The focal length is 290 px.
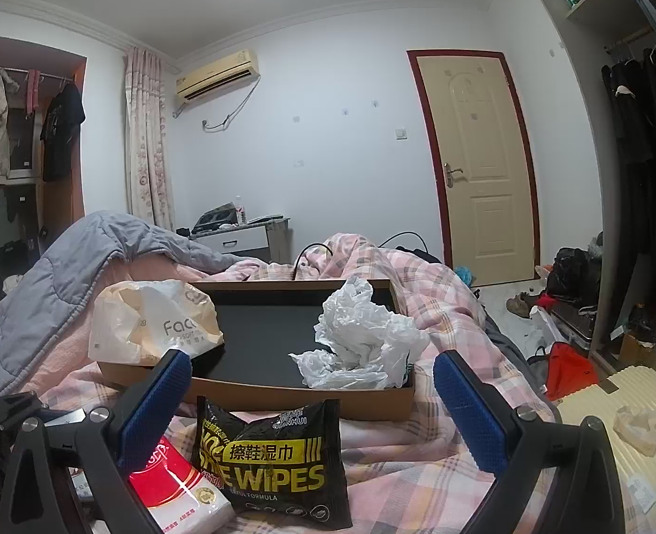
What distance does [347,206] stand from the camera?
2214mm

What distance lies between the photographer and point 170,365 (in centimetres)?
8.6

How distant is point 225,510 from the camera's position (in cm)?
11.3

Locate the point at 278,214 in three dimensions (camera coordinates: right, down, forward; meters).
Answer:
(-0.400, -0.429, 2.298)

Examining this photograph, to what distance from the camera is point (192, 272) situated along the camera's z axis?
790 mm

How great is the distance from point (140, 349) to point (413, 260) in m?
0.611

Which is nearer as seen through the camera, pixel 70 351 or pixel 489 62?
pixel 70 351

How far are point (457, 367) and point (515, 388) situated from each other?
0.796ft

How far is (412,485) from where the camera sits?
0.436ft

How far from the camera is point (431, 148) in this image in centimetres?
200.9

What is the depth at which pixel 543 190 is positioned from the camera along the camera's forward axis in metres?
1.803

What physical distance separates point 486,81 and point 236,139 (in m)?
2.196

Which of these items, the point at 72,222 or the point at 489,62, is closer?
the point at 72,222

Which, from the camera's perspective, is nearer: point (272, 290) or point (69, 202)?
point (272, 290)

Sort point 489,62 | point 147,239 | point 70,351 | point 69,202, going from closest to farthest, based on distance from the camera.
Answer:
point 70,351 < point 147,239 < point 69,202 < point 489,62

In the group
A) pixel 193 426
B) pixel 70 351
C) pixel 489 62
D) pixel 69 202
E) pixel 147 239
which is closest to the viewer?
pixel 193 426

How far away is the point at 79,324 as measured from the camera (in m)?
0.358

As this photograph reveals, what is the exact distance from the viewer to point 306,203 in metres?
2.250

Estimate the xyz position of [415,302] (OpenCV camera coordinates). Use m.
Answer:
(0.156, 0.062, 0.497)

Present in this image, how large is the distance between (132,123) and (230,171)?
37.54 inches

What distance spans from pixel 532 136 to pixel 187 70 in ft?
10.355

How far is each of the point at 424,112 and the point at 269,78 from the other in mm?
1311

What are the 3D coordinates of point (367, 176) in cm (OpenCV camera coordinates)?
(30.9, -69.0, 214.5)
